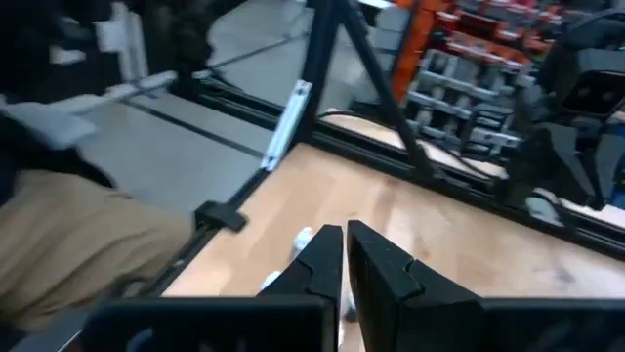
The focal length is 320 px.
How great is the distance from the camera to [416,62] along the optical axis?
6.875ft

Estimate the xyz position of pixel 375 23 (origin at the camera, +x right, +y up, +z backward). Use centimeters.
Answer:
(45.0, 113.6, -232.5)

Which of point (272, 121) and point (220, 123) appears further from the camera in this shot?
point (220, 123)

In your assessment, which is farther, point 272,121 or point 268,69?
point 268,69

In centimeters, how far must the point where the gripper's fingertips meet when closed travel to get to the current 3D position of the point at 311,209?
31.7

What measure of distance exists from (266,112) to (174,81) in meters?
0.190

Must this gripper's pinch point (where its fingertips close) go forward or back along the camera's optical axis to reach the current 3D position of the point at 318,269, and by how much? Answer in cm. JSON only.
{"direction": "back", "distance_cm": 4.0}

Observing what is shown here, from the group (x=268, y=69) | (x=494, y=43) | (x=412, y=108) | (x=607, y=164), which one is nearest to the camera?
(x=607, y=164)

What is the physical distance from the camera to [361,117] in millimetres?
670

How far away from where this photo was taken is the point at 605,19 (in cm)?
29.1

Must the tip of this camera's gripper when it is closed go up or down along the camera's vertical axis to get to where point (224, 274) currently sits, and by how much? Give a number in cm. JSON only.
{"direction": "down", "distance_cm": 7.9}

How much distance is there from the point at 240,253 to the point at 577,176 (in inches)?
12.43

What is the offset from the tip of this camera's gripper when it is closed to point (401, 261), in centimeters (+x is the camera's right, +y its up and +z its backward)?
(1.0, -0.1, 3.5)

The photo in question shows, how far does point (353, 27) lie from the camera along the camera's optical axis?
1.450 feet

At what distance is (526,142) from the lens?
29.3 cm

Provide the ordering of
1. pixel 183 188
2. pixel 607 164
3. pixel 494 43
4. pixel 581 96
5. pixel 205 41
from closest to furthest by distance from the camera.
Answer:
1. pixel 607 164
2. pixel 581 96
3. pixel 205 41
4. pixel 183 188
5. pixel 494 43

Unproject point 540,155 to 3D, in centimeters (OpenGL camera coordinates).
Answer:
(20.5, 2.0, -28.3)

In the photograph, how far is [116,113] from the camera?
2.053m

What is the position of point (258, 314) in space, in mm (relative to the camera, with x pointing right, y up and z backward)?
(-6, -15, -35)

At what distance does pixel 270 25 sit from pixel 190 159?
318.2 cm

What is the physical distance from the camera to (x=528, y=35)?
65.98 inches

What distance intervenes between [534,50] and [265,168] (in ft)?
6.158

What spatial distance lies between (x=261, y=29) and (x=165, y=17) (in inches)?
156.96

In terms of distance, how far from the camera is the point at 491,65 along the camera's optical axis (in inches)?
71.45

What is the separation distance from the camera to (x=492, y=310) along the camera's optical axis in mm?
35

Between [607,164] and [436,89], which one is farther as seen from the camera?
[436,89]

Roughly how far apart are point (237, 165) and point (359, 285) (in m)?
1.837
